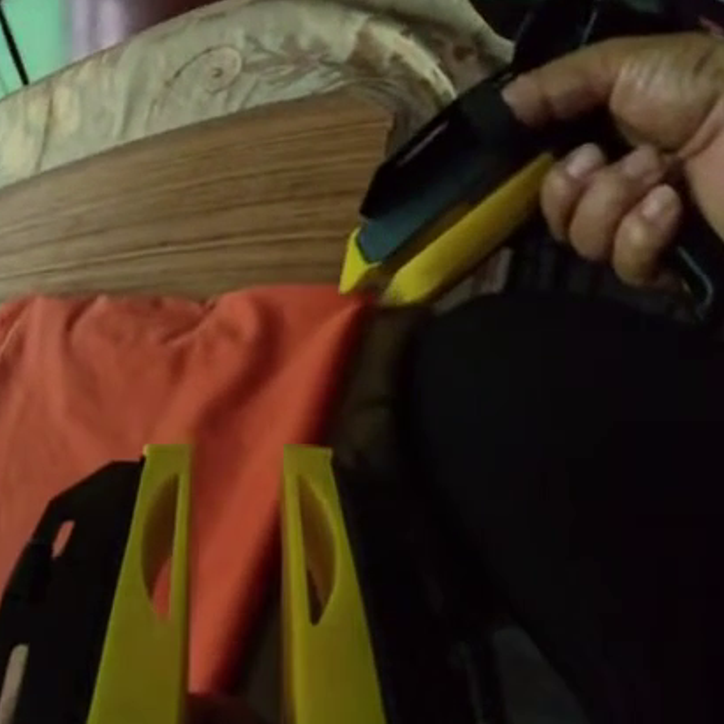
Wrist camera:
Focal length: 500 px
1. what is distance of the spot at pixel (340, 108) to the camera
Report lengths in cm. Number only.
58.1
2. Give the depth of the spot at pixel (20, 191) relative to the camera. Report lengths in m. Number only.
0.765
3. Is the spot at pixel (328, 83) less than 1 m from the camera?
yes
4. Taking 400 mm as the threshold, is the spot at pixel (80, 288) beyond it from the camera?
yes
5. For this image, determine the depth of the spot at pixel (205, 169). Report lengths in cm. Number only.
58.0
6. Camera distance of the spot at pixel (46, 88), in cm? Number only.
81.3
